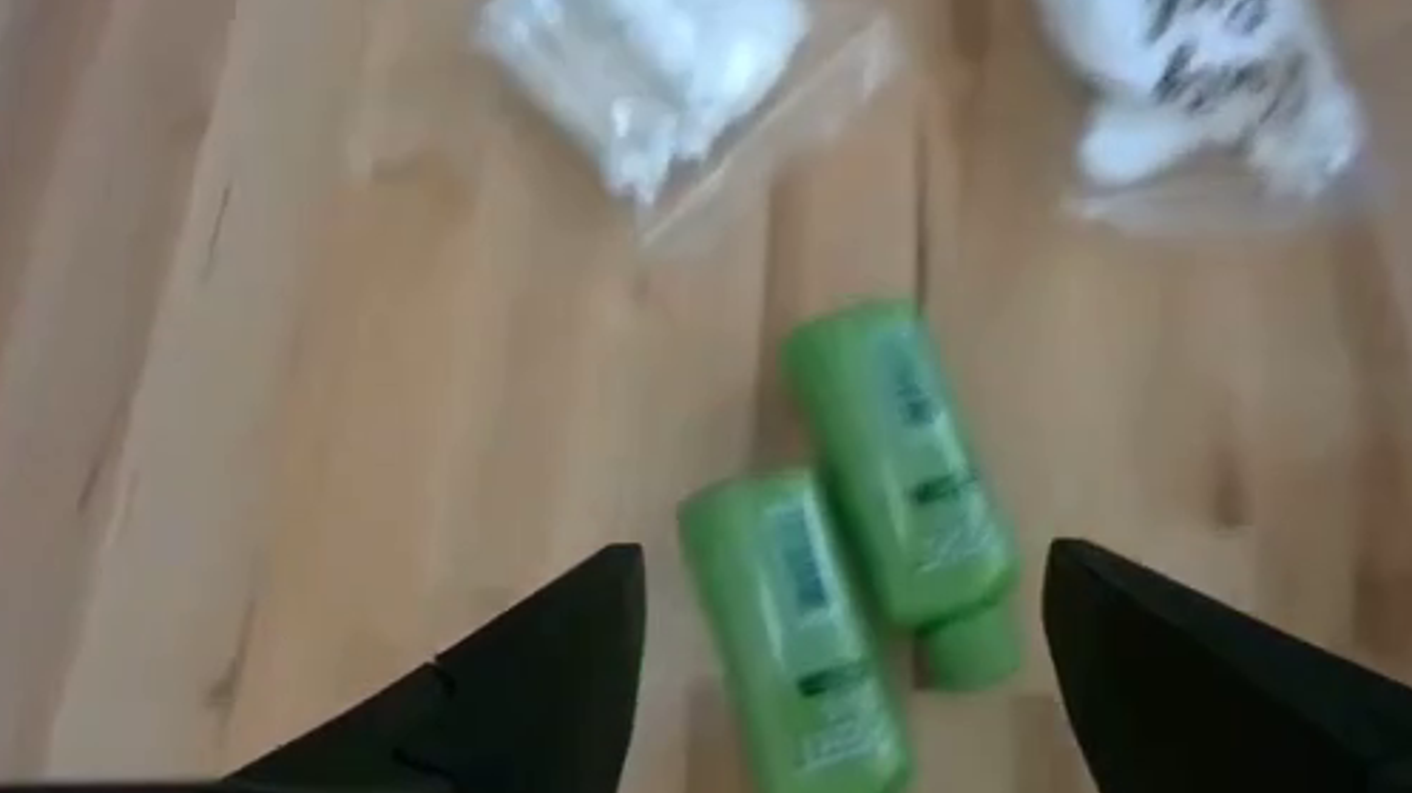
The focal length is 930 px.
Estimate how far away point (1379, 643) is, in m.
0.236
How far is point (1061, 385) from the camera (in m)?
0.256
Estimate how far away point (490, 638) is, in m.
0.079
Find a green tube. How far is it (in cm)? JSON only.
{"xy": [777, 595], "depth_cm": 21.8}
